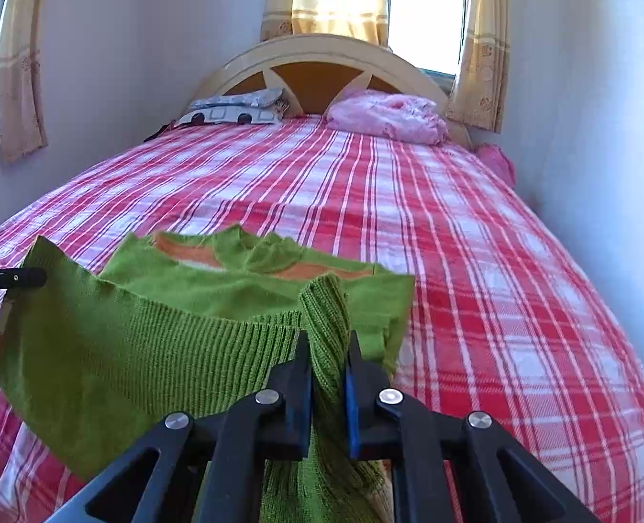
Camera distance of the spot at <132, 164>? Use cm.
81.9
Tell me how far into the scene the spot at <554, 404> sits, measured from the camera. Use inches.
8.1
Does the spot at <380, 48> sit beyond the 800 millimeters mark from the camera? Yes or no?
yes
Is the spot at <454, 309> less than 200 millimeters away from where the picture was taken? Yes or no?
no
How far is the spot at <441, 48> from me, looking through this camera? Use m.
1.376
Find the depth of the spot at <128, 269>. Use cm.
33.1
